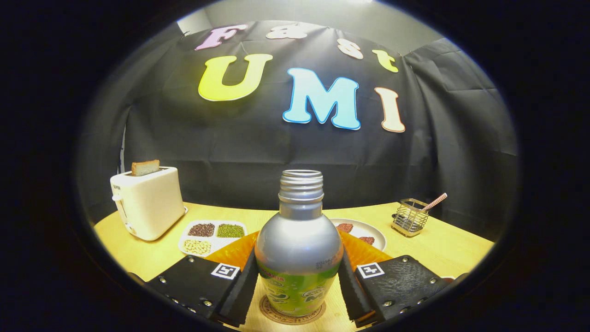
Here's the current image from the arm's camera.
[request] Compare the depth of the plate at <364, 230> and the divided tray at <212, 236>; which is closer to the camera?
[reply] Of the plate at <364, 230> and the divided tray at <212, 236>, the shallower in depth is the divided tray.
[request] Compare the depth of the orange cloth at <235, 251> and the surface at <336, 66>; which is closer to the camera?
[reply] Of the orange cloth at <235, 251> and the surface at <336, 66>, the shallower in depth is the orange cloth at <235, 251>.
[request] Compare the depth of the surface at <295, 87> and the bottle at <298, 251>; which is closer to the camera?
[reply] Of the surface at <295, 87> and the bottle at <298, 251>, the shallower in depth is the bottle at <298, 251>.
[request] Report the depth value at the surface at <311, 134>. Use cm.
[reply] The surface at <311, 134> sits 53.7 centimeters from the camera.
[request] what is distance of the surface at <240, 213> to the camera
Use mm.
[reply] The distance between the lens and the surface at <240, 213> is 425 millimeters.
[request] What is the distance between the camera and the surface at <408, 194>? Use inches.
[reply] The range from the camera to the surface at <408, 194> is 27.3 inches.
